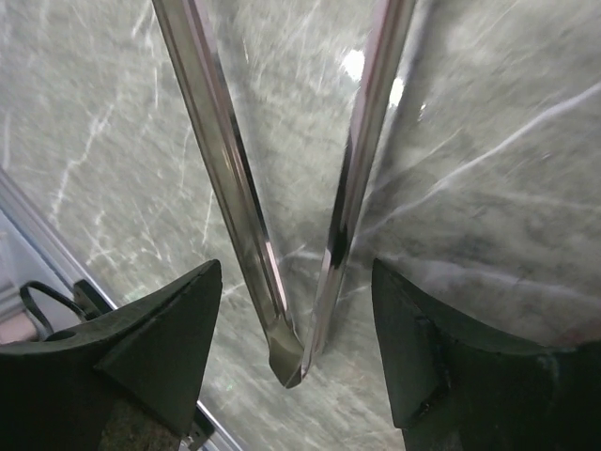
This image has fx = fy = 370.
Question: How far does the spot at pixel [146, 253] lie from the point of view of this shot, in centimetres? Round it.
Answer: 27 centimetres

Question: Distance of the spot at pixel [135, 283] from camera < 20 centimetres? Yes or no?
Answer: no

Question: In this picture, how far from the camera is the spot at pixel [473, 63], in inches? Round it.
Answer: 4 inches

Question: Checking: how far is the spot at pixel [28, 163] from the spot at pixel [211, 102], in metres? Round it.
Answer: 0.29 metres

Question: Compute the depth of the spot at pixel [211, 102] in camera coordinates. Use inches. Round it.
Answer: 6 inches

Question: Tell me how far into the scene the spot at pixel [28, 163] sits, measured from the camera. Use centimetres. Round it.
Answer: 33 centimetres

